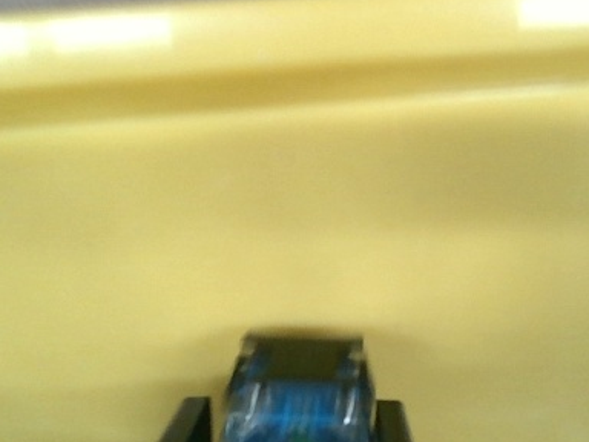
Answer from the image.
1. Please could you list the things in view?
Yellow tray-like surface, dark and blue shiny item, dark gripper tips
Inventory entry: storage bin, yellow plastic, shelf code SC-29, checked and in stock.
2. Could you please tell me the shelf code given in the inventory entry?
SC-29
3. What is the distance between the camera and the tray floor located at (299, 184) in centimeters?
16.1 cm
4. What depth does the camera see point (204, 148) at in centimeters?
15.8 cm
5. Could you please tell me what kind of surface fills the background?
It is a smooth, plain yellow surface with a raised edge or ridge near the top.
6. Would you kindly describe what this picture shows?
A blurry close-up shows a yellow, tray-like surface with a dark and shiny blue item at the bottom, between what look like two dark gripper fingers.
